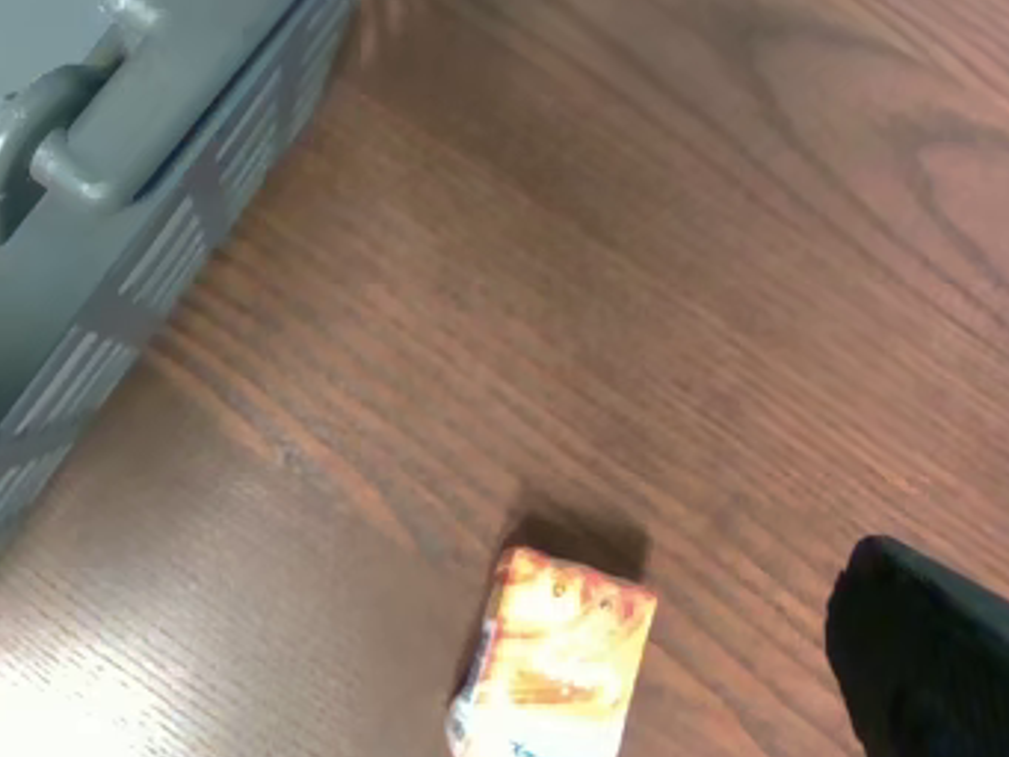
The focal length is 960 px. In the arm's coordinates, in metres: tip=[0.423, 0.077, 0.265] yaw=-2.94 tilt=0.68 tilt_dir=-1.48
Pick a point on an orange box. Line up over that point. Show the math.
Orange box: at (542, 705)
Where the gripper would land: (302, 500)
Error right in the picture: about 0.081 m
Error up in the picture: about -0.067 m
Picture right, in the arm's axes = (cos(yaw), sin(yaw)) = (cos(-2.94), sin(-2.94)) = (-0.980, -0.200)
Picture up, in the arm's axes = (-sin(yaw), cos(yaw)) = (0.200, -0.980)
Move = error right * picture right + error up * picture up = 0.081 * (-0.980, -0.200) + (-0.067) * (0.200, -0.980) = (-0.093, 0.049) m
Goal = tip + move = (0.423, 0.077) + (-0.093, 0.049) = (0.330, 0.126) m
Length of the move = sqrt((-0.093)^2 + 0.049^2) = 0.105 m
Lined up already (within 0.02 m)? 0.105 >= 0.02, so no
